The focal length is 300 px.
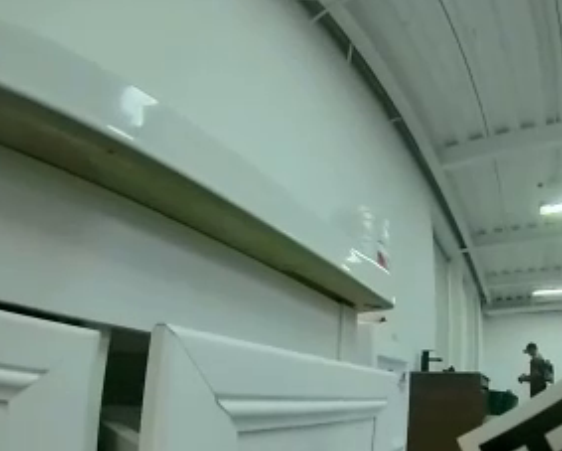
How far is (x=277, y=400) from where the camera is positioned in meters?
0.15

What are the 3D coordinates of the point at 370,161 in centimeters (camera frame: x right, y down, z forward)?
(55.2, -41.6, 192.4)

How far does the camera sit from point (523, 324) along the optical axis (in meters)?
3.94

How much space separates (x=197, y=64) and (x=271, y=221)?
0.95 m

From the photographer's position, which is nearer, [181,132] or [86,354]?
[86,354]

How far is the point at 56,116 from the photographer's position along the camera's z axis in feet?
0.50

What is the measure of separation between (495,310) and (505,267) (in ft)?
2.50

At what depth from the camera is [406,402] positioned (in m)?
0.87

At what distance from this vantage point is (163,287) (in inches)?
8.56

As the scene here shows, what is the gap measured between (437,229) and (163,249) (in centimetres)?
375.8

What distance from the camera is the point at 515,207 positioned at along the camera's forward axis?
3281mm

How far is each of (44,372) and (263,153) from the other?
1030 mm

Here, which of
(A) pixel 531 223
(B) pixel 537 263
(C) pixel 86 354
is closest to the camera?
(C) pixel 86 354

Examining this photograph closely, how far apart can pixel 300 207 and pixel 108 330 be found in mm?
191

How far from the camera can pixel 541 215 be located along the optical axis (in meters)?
3.25

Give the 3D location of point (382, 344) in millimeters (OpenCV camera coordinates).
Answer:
(319, 357, 847)

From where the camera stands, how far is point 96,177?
0.20m

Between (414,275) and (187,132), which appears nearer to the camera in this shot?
(187,132)

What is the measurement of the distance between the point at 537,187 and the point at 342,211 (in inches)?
125.34

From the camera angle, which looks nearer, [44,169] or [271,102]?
[44,169]

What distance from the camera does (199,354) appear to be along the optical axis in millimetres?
125

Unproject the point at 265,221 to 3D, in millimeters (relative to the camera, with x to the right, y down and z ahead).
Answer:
(-13, -3, 245)

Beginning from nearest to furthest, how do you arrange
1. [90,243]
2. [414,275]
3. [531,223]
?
[90,243], [414,275], [531,223]
